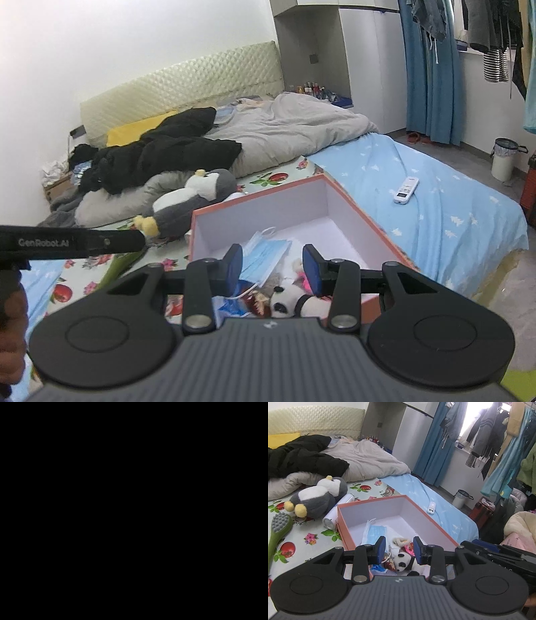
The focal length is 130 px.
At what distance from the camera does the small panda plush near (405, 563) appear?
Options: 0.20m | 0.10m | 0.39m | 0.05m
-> 0.39m
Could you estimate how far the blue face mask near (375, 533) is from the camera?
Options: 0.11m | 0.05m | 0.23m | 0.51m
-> 0.51m
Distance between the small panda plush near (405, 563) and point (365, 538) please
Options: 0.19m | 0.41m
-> 0.19m
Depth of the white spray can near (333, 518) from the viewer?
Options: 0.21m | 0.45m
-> 0.45m
